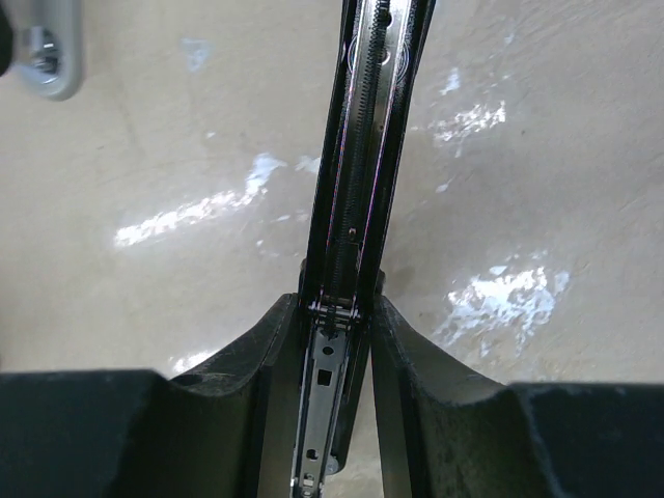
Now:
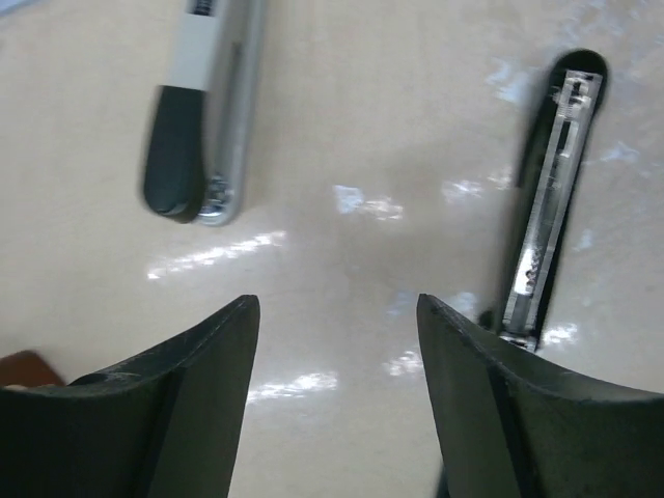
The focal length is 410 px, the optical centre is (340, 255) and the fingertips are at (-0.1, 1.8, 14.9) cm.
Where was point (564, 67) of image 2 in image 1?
out of view
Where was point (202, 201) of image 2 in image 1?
[12, 51]
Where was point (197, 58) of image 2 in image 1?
out of view
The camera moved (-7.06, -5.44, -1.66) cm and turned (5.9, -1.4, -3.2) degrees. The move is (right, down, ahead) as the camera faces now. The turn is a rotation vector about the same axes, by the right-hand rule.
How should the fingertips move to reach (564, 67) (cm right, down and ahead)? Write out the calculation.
In image 1: out of view, so can't triangulate
Depth by eye ≈ 19.6 cm
Right of the camera ≈ 10.9 cm
Down from the camera ≈ -9.1 cm
From the fingertips = (right, down, depth) - fingertips = (10.9, -9.1, 19.6) - (-0.1, 1.8, 14.9) = (11.0, -10.9, 4.7) cm
If I closed now, would that point be between the fingertips? no
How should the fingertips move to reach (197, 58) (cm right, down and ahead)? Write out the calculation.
In image 1: out of view, so can't triangulate
Depth by eye ≈ 19.7 cm
Right of the camera = (x - centre x) * depth / focal length = (197 - 340) * 19.7 / 410 = -6.9 cm
Down from the camera = (y - centre y) * depth / focal length = (58 - 255) * 19.7 / 410 = -9.5 cm
From the fingertips = (right, down, depth) - fingertips = (-6.9, -9.5, 19.7) - (-0.1, 1.8, 14.9) = (-6.8, -11.3, 4.8) cm
If I closed now, would that point be between the fingertips? no
